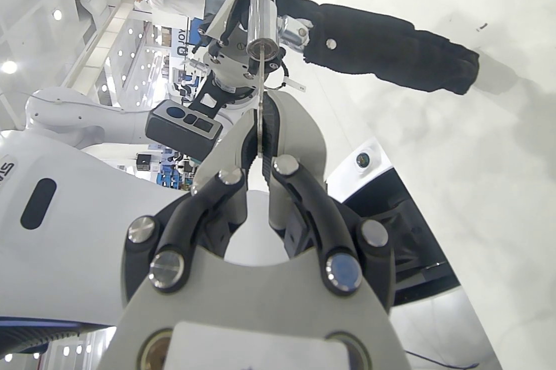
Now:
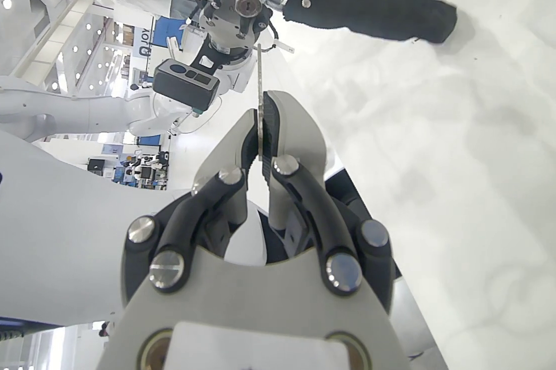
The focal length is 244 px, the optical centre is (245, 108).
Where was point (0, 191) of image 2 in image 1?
[55, 199]
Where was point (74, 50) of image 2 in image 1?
[119, 54]
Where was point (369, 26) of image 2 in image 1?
moved
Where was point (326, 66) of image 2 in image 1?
hidden
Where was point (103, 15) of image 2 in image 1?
[143, 19]
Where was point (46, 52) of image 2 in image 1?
[95, 57]
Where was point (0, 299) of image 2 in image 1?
[56, 302]
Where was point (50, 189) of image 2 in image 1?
[99, 196]
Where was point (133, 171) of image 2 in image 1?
[176, 165]
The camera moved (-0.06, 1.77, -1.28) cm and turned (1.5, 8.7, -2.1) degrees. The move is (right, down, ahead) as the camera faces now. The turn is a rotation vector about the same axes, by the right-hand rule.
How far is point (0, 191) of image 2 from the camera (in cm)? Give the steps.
Same point in image 1: (55, 199)
Lens distortion: too large to triangulate
Depth by eye ≈ 28.8 cm
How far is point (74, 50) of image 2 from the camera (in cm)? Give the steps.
Same point in image 1: (119, 54)
Lens distortion: too large to triangulate
Depth by eye ≈ 514.5 cm
